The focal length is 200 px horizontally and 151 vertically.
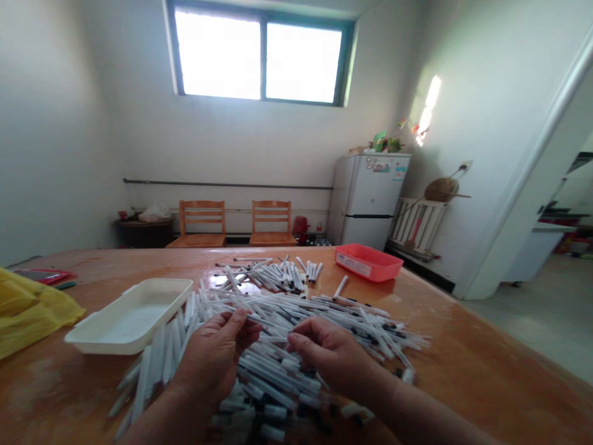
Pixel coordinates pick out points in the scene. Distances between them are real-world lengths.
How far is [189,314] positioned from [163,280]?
0.171m

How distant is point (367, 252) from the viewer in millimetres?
765

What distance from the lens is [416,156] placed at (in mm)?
2201

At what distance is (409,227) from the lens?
7.386ft

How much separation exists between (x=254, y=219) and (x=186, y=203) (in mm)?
720

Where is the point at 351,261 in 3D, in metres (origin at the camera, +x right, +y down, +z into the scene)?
(0.179, 0.172, 0.654)

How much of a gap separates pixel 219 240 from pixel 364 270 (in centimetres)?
156.7

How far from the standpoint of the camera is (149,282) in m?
0.475

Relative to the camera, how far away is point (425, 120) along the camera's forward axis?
205.5 cm

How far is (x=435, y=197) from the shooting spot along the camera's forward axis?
1.944 metres

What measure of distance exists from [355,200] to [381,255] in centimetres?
146.1

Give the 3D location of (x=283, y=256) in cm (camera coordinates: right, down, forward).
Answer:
(-5.4, 18.4, 79.8)

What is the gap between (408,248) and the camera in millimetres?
2262

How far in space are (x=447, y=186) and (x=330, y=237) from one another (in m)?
1.320

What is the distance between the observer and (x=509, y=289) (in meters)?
2.197

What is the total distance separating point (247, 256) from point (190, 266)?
0.209 m

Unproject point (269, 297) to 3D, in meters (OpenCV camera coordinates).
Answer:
(-0.067, 0.243, 0.468)

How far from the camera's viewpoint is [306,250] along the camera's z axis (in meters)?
0.916
